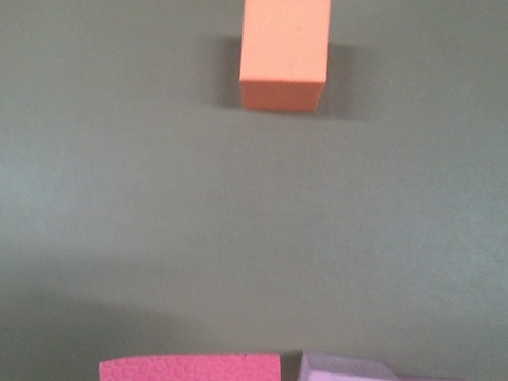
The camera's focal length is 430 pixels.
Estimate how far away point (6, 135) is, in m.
0.38
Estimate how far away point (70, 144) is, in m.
0.37
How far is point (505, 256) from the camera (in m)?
0.34
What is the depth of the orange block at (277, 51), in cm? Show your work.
Actual size ~ 5.9 cm
Edges: (241, 49), (327, 55)
Size in pixels = sqrt((327 - 241)**2 + (55 - 49)**2) = 86 px
Depth = focal length * actual size / size in pixels = 430 * 5.9 / 86 = 29.5 cm
